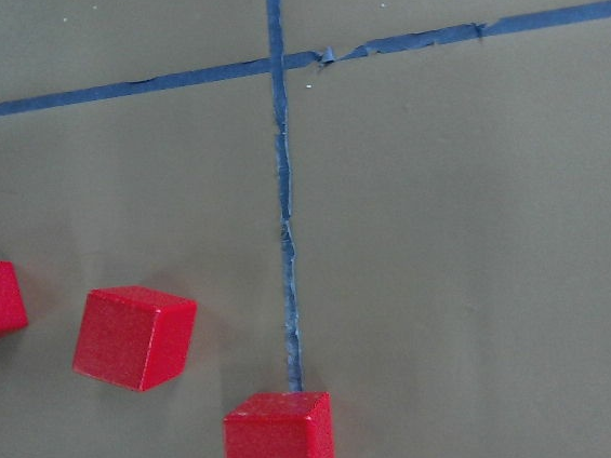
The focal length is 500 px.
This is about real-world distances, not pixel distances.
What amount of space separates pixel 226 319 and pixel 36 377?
0.492 ft

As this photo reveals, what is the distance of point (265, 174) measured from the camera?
325 millimetres

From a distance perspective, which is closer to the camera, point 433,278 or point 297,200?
point 433,278

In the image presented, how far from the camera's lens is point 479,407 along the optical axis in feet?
0.947

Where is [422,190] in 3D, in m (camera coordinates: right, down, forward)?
(0.071, -0.023, 0.302)

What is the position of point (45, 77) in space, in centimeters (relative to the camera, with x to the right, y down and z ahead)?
(-19.2, -11.3, 36.8)

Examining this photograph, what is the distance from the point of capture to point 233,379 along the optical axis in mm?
323

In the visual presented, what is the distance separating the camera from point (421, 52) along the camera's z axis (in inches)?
12.07

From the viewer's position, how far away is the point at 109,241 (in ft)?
1.144

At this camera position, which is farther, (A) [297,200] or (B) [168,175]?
(B) [168,175]

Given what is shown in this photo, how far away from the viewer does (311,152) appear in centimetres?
31.9

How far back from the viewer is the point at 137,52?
0.352 metres

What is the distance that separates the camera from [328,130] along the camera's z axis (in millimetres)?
317

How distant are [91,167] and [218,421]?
196 mm

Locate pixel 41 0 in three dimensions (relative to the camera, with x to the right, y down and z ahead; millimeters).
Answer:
(-199, -173, 373)

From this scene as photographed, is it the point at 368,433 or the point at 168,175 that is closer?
the point at 368,433

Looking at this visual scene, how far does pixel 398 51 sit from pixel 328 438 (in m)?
0.237

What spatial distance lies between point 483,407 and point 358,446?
7.7 cm

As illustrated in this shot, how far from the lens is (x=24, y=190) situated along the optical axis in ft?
1.205

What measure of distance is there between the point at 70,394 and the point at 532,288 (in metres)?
0.309

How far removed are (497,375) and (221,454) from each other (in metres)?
0.178
